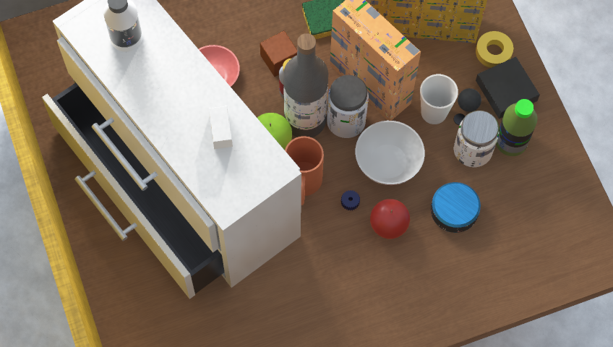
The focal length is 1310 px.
**Question:** Could you estimate how far the bottle at (517, 128) is from the camera?
**Answer:** Roughly 2.26 m.

**Question:** I'm trying to figure out how much farther back the surface at (433, 33) is than the surface at (189, 147). Any idea?
**Answer:** Roughly 0.38 m.

**Question:** How far away does the block at (220, 127) sit from the point where this was shot?
**Answer:** Roughly 2.03 m.

**Question:** Find the distance between the jar at (476, 139) and the block at (220, 127).
**Answer:** Roughly 0.49 m.

**Question:** What's the distance from my viewpoint to the jar at (476, 139)?
**Answer:** Roughly 2.26 m.

**Question:** The surface at (145, 247) — depth?
**Answer:** Roughly 2.29 m.

